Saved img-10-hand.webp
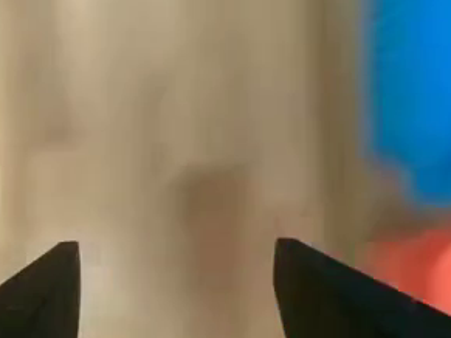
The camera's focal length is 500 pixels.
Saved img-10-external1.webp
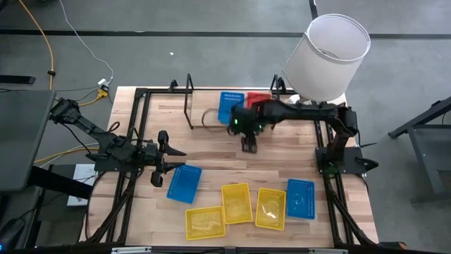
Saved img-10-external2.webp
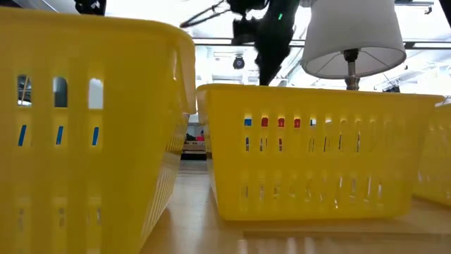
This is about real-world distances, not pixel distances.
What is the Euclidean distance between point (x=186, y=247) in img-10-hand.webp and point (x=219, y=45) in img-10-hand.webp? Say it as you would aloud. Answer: Ten centimetres.
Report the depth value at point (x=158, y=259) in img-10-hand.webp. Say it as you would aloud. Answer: Twenty-five centimetres.
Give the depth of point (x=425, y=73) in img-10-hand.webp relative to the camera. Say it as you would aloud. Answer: Twenty-seven centimetres.
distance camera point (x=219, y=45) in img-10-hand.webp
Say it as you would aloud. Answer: Twenty-five centimetres.
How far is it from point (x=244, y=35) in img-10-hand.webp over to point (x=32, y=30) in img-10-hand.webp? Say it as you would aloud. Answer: Ten centimetres.
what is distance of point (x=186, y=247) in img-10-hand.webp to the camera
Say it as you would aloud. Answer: Twenty-five centimetres.
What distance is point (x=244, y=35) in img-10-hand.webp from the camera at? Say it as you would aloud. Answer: Twenty-five centimetres.
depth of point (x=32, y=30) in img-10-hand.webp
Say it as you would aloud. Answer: Twenty-three centimetres.
